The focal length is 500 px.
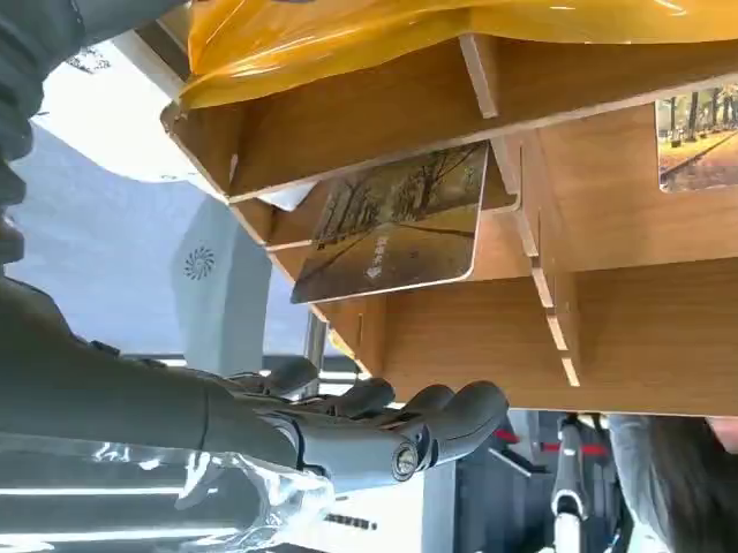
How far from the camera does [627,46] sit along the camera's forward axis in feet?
0.381

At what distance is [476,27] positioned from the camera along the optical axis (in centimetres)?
11.2

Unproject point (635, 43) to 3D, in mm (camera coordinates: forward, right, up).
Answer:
(116, 61, 54)

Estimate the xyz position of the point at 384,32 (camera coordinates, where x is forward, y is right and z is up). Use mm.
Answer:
(123, 4, 60)

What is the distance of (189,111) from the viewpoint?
0.162 meters

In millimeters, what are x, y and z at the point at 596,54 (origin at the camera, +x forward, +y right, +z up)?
(120, 54, 53)

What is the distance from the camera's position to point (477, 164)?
134mm

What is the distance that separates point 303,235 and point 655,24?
121 millimetres

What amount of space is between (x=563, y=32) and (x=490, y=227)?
110 millimetres

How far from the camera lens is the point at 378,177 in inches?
6.08

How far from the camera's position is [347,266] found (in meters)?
0.136

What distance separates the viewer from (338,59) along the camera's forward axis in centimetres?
13.0

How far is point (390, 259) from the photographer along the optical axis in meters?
0.128

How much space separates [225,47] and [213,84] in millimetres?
11

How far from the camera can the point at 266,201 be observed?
7.21 inches
